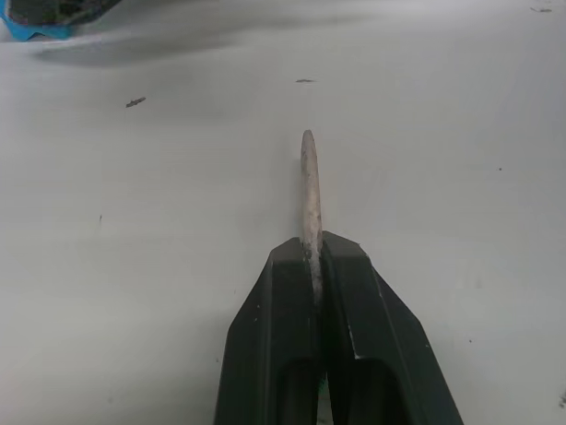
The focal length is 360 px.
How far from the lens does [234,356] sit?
0.063m

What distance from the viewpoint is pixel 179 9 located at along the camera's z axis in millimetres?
155

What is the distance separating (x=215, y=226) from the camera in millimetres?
107

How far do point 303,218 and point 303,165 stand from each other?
0.061 ft

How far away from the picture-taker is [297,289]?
71 millimetres

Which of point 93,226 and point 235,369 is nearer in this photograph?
point 235,369

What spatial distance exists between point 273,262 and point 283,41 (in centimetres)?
9.8

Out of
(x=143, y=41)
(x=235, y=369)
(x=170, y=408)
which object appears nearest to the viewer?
(x=235, y=369)

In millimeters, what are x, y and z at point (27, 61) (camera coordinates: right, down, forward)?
(-106, -62, 148)

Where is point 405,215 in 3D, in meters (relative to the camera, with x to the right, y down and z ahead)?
(0.035, 0.001, 0.104)

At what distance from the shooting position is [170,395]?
87 mm

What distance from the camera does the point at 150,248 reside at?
0.105 m

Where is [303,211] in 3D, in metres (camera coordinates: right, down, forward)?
(0.006, 0.000, 0.101)

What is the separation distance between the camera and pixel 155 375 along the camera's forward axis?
9.0 centimetres

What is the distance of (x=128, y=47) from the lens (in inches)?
5.78

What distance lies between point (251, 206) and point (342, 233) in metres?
0.028

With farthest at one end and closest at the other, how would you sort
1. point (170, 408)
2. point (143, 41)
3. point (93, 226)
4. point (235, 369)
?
point (143, 41)
point (93, 226)
point (170, 408)
point (235, 369)

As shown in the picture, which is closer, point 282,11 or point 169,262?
point 169,262

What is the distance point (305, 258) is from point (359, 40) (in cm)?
9.7

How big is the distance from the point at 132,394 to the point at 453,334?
8.1 cm

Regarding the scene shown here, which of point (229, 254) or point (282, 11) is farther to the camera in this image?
point (282, 11)

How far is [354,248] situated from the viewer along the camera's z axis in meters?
0.083

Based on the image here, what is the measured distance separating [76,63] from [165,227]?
0.089 m
